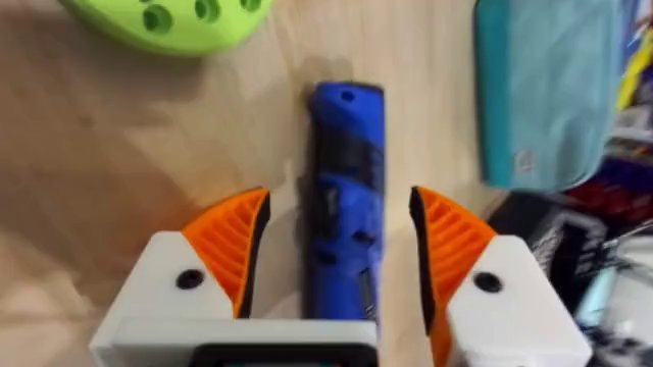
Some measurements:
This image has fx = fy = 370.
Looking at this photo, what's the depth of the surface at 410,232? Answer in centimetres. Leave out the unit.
34.3
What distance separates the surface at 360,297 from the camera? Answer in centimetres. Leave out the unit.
22.7
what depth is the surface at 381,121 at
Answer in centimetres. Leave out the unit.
21.0
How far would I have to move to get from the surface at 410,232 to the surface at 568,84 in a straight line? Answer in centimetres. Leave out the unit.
18.6
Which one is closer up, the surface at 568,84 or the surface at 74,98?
surface at 74,98
